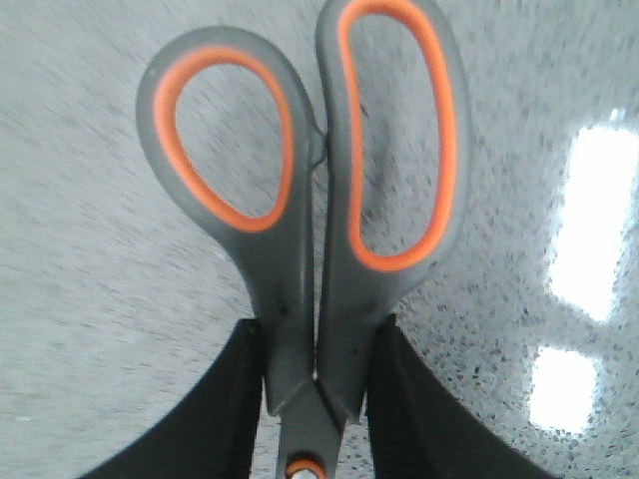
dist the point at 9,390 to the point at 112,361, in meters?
0.074 meters
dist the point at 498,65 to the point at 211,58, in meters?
0.146 meters
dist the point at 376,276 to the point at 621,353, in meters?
0.153 meters
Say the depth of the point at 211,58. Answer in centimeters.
10.8 centimeters
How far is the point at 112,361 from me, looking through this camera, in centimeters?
26.8 centimeters
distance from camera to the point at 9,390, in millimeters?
288 millimeters
